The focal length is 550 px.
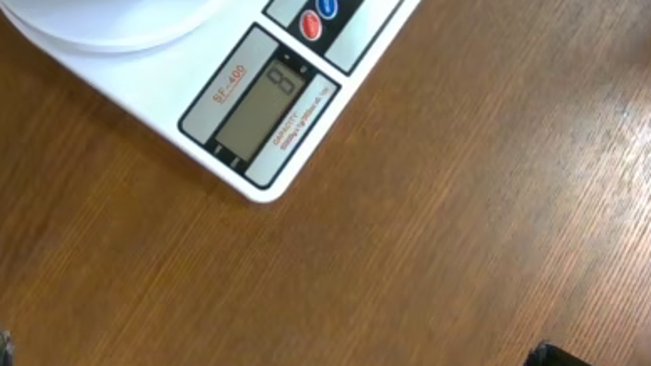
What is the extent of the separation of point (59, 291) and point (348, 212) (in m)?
0.155

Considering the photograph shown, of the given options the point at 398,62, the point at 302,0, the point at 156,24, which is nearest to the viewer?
the point at 156,24

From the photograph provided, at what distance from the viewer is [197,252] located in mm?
279

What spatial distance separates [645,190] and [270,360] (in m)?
0.219

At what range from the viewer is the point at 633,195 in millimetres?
308

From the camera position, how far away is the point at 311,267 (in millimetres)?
284

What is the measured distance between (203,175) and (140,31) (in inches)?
3.13

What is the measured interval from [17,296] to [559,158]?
296mm

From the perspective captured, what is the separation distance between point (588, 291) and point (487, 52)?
0.452ft

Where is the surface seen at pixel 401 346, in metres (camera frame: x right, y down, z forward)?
(0.038, 0.083, 0.283)

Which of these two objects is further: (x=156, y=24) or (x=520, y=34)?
(x=520, y=34)

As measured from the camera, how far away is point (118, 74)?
0.867 feet

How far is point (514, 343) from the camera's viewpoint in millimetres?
290

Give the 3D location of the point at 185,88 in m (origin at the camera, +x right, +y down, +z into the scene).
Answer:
(-0.071, -0.047, 0.268)

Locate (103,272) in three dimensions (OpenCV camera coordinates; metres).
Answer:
(-0.115, 0.046, 0.273)

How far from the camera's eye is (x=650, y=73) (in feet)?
1.046

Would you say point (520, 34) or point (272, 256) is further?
point (520, 34)

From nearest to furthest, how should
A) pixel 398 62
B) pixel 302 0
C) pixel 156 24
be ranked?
pixel 156 24 < pixel 302 0 < pixel 398 62

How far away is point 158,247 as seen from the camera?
0.277 m

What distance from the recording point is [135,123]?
0.285m

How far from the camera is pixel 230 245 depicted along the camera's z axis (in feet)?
0.923

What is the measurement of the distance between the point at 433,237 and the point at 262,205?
0.300 ft

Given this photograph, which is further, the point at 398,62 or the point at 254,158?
the point at 398,62
